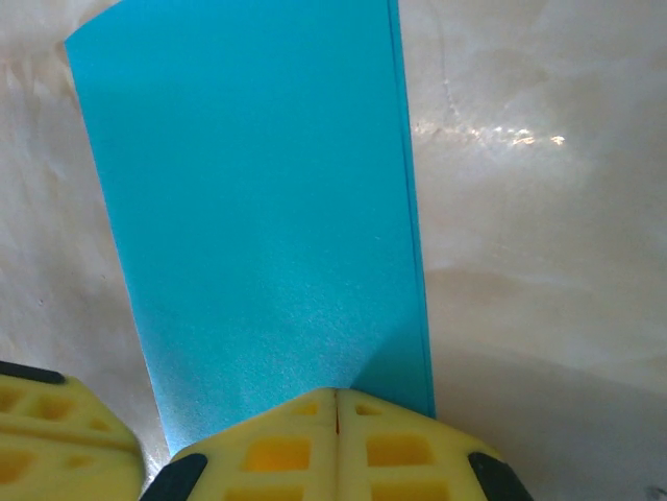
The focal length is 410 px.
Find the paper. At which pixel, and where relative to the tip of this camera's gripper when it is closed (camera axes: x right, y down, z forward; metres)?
(261, 209), offset (-0.017, -0.045, -0.002)

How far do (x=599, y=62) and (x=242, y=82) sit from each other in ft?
0.207

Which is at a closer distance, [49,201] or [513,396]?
[513,396]

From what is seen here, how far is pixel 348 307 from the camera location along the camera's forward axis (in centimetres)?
8.4

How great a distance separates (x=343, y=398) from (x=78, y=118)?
11.7cm

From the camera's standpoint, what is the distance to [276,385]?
0.341ft

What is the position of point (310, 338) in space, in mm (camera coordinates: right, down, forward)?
(-5, 19, 93)

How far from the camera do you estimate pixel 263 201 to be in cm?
9.0

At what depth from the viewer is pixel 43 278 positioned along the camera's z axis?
0.591 ft

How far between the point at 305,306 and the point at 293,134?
0.037 m

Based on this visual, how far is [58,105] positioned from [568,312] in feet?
0.507

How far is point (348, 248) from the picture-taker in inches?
3.15

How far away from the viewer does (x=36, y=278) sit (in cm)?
18.5

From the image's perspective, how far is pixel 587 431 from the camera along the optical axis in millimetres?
64

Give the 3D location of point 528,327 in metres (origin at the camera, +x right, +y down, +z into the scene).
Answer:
(0.031, 0.011, 0.065)

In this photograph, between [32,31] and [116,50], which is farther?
[32,31]

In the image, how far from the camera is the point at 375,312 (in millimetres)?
81
